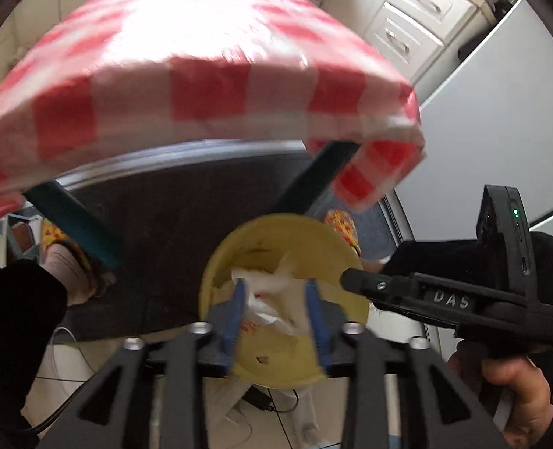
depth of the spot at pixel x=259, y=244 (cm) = 36
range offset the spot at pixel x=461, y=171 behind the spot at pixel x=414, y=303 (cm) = 31
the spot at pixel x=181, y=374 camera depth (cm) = 5
